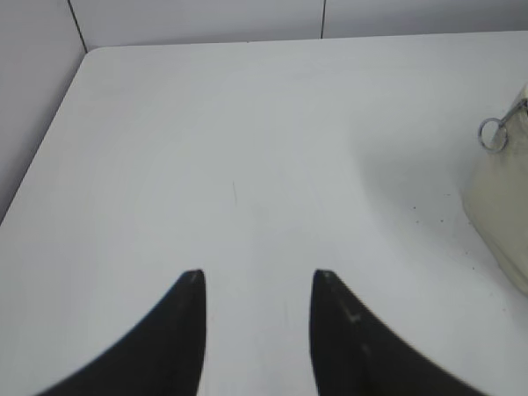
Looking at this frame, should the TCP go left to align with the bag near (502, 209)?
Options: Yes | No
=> No
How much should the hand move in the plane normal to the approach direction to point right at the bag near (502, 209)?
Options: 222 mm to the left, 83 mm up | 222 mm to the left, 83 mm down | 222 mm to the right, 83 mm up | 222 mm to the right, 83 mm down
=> 222 mm to the right, 83 mm down
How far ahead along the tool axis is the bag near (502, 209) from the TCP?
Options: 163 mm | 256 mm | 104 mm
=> 256 mm
